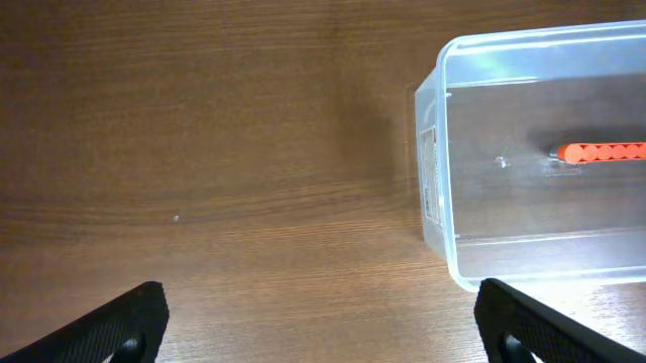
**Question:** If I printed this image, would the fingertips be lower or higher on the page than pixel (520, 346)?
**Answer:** higher

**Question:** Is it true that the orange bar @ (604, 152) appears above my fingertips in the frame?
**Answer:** yes

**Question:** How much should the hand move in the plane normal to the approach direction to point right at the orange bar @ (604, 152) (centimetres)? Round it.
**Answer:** 26 centimetres to the right; 4 centimetres down

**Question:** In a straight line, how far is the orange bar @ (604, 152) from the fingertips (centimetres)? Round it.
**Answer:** 34 centimetres

